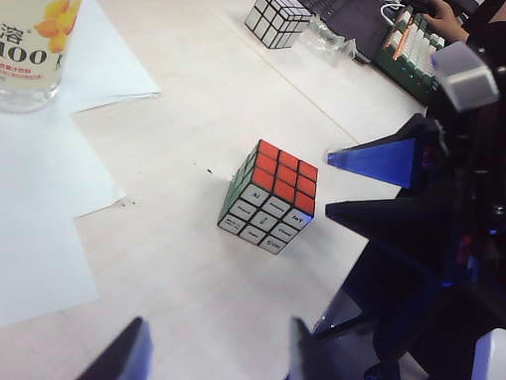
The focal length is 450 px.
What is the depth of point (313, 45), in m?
0.70
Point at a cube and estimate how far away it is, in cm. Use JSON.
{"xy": [269, 200], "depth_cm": 33.5}
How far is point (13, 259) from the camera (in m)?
0.27
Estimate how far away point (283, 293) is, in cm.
35.0
